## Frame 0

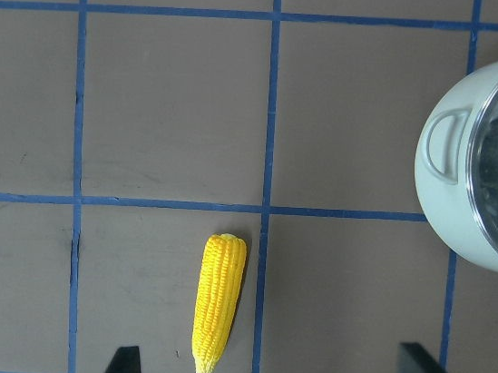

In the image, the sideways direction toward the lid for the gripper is right.
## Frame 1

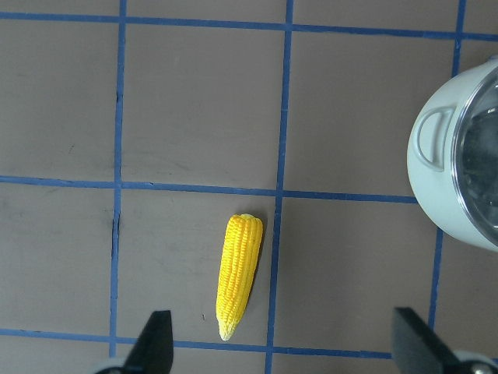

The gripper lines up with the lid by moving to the right.
